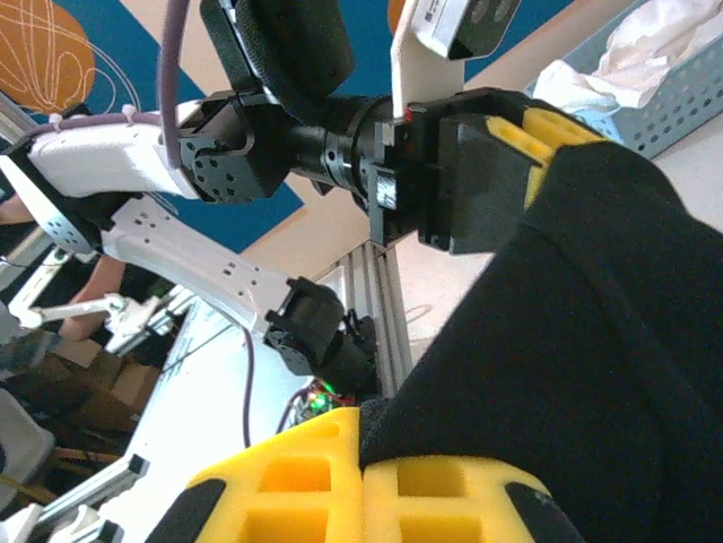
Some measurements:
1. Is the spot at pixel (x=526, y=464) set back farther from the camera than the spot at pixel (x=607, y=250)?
no
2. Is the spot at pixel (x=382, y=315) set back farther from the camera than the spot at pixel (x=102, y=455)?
no
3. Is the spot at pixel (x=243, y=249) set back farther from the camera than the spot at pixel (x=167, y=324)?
no
